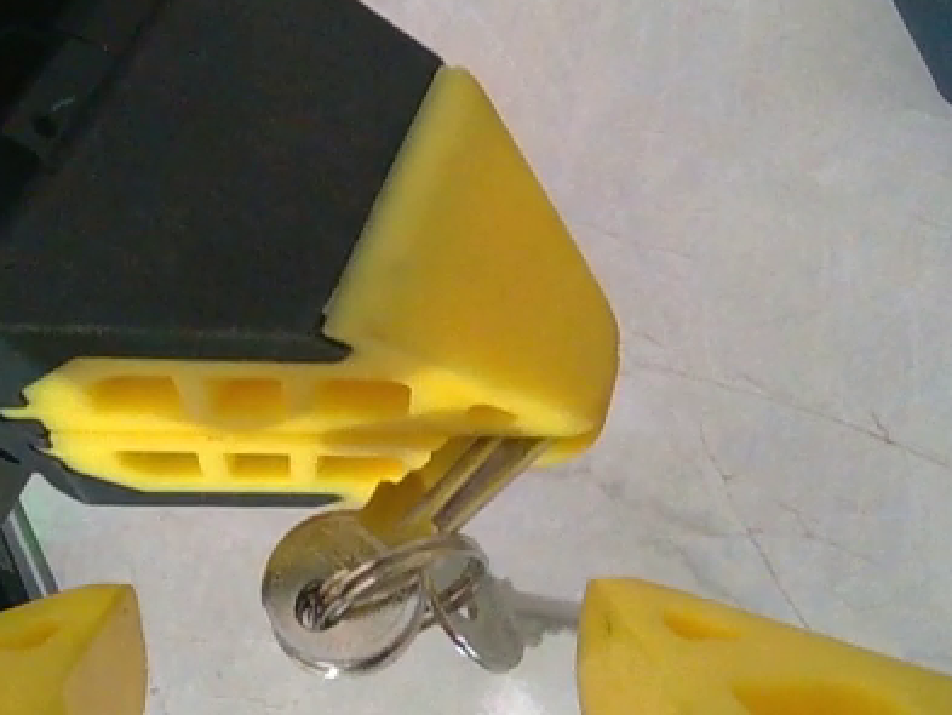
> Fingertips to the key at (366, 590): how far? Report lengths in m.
Around 0.004 m
